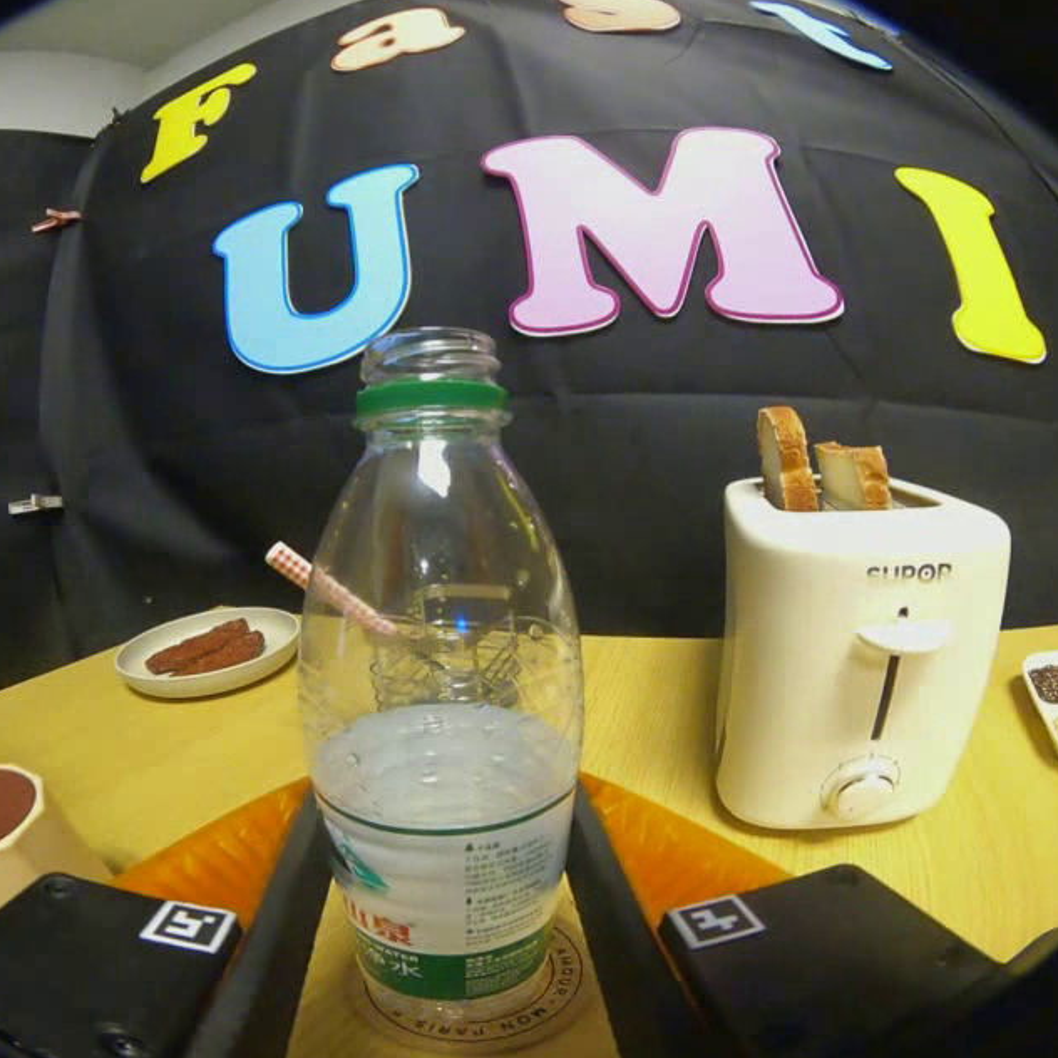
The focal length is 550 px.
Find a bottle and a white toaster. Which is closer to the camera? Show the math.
Bottle: at (441, 675), depth ≈ 9.8 cm
White toaster: at (864, 586), depth ≈ 14.6 cm
Compare the depths: 9.8 < 14.6
Answer: bottle
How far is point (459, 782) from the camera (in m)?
0.096
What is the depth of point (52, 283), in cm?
76.9
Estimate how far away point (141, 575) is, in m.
0.857
